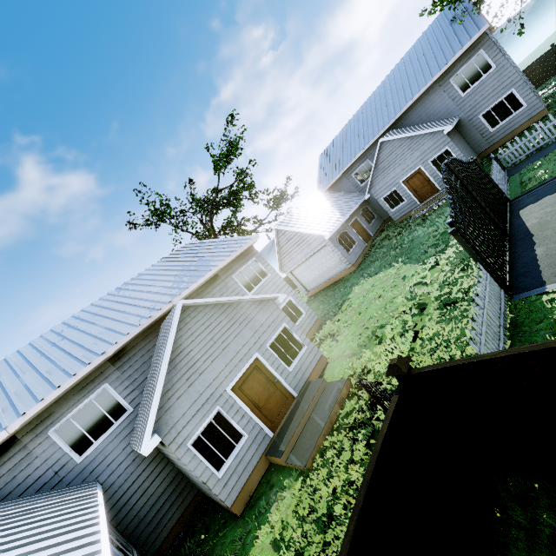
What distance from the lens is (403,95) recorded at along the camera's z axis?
20.2 m

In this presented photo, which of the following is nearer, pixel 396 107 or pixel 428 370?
pixel 428 370

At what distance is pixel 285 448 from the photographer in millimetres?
8320

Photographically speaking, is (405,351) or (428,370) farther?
(405,351)

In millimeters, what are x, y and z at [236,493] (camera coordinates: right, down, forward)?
(-1193, 6243, 8039)

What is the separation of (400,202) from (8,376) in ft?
79.5

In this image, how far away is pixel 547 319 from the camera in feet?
19.8

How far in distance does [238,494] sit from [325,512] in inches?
129

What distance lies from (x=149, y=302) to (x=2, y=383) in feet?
19.0

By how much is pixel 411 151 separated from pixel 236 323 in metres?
17.0

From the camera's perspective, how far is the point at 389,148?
19469 millimetres

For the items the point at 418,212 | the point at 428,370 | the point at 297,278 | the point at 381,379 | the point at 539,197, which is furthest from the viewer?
the point at 297,278

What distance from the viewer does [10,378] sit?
1055 centimetres

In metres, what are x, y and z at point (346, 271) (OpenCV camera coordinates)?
(5.19, -0.50, 21.14)

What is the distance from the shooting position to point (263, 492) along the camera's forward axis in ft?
26.4

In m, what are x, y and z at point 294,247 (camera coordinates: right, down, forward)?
(1.31, -2.51, 22.64)

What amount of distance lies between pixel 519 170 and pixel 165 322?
17.5 metres

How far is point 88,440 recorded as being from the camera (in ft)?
30.1

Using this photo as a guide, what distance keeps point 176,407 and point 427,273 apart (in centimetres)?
1058

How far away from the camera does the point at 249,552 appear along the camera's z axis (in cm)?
664

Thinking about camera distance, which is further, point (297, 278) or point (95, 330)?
point (297, 278)

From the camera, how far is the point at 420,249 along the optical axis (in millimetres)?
13914

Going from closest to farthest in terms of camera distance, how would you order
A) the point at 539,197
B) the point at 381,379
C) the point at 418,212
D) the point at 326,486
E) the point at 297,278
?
the point at 326,486 → the point at 381,379 → the point at 539,197 → the point at 418,212 → the point at 297,278
